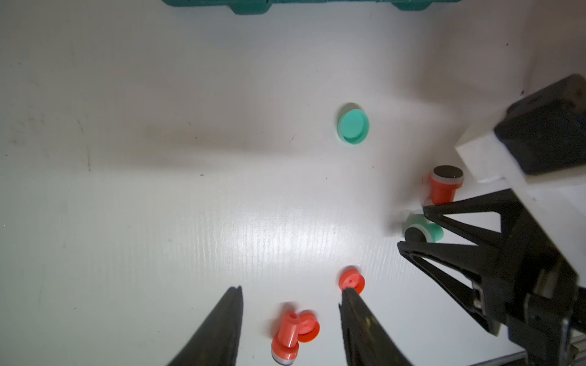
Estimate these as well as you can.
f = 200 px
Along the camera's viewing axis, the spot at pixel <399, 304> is 24.2 centimeters out.
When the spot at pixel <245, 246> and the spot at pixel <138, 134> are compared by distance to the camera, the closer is the spot at pixel <138, 134>.
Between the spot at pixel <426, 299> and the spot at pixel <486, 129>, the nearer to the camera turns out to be the spot at pixel <486, 129>.
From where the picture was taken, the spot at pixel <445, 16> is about 17.4 centimeters away.
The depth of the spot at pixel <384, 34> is 16.5 centimeters.
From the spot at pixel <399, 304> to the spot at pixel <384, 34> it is 26.5 centimeters.
